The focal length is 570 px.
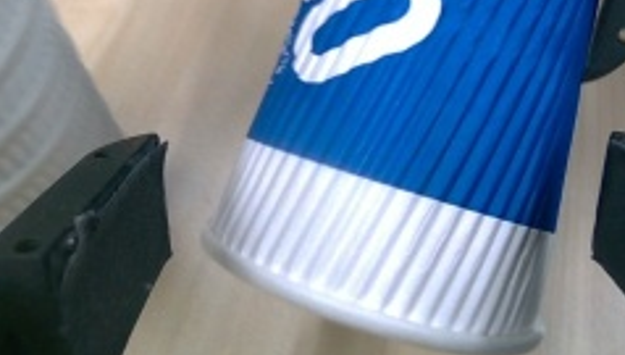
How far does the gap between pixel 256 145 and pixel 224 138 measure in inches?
4.42

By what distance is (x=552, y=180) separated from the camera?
10.5 cm

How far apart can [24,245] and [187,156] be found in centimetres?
15.0

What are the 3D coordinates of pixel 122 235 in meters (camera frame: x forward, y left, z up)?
(0.083, 0.027, -0.008)

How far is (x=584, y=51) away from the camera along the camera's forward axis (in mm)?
110

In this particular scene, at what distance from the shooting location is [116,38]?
9.69 inches

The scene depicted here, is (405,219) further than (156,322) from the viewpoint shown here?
No

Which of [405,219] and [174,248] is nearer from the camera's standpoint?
[405,219]

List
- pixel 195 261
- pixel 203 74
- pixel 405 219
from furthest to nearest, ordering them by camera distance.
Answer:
1. pixel 203 74
2. pixel 195 261
3. pixel 405 219

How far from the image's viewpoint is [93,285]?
7.5 cm

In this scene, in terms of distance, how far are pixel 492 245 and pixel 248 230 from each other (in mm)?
43

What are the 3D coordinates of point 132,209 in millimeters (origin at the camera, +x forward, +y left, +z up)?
(87, 27, -5)

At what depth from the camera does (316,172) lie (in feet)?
0.329

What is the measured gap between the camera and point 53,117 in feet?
0.478

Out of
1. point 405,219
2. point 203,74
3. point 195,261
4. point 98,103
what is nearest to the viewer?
point 405,219

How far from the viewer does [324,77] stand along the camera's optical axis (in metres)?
0.103

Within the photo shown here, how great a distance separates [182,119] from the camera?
0.226m

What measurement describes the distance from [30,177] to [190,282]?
67mm

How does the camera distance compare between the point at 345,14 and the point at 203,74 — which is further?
the point at 203,74

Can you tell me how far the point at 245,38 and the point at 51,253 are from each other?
0.191 metres

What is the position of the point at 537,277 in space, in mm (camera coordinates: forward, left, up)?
(107, -42, -19)

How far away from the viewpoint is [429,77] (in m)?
0.097

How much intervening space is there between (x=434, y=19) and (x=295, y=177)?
0.037 meters
